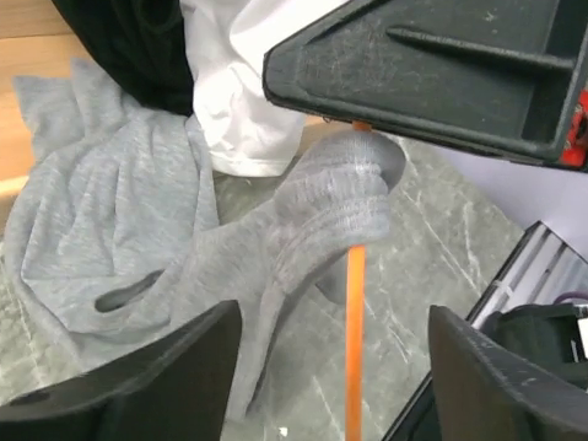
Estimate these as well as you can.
- How far ahead along the tool axis is the white garment at (244, 5) from the TCP? A rough figure will do.
- around 28 centimeters
- How far is the black garment at (122, 5) in front of your fingers, counting only the gripper's forward direction? A rough figure will do.
- around 28 centimeters
- Work out how far left or right the black garment at (122, 5) is from the claw. A rough figure will do.
- left 17 centimeters
- What's the sideways correction so the jaws line up with the white garment at (244, 5)? A rough figure will do.
- left 8 centimeters
